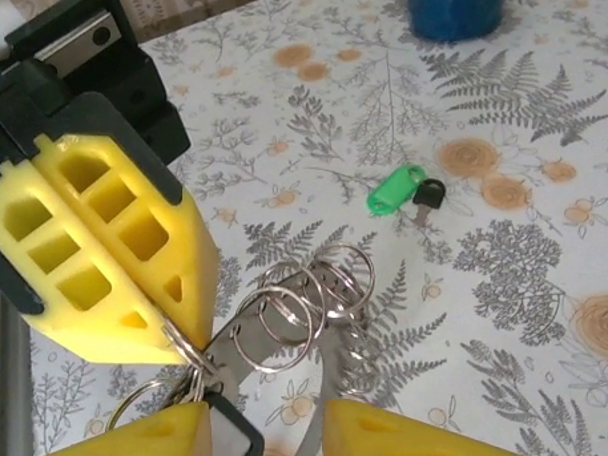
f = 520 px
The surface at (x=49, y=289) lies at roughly 0.119 m from the camera.
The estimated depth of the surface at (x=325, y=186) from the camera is 0.375 m.
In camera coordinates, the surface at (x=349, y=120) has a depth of 0.422 m.
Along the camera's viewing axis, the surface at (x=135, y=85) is 0.169 m out.
